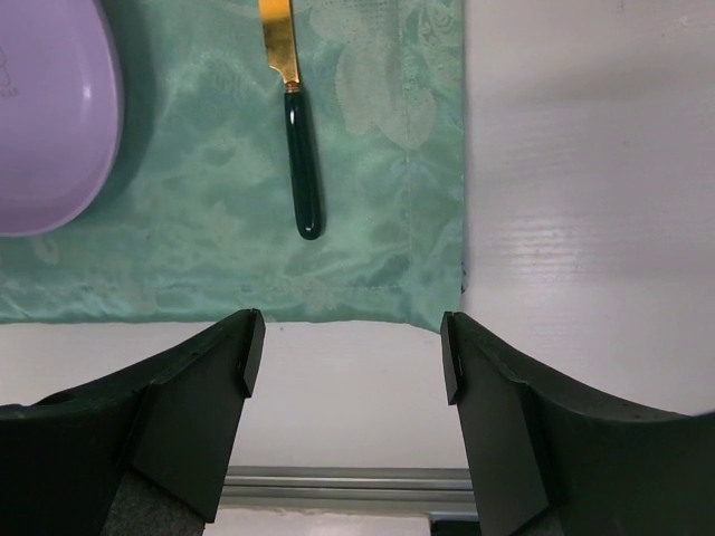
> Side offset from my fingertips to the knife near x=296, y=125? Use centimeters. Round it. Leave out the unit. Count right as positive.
-3
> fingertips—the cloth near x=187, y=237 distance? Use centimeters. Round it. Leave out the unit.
17
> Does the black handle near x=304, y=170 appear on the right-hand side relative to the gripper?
no
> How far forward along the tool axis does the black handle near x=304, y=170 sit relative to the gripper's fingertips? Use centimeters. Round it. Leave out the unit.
11
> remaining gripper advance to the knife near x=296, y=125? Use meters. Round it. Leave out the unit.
0.12
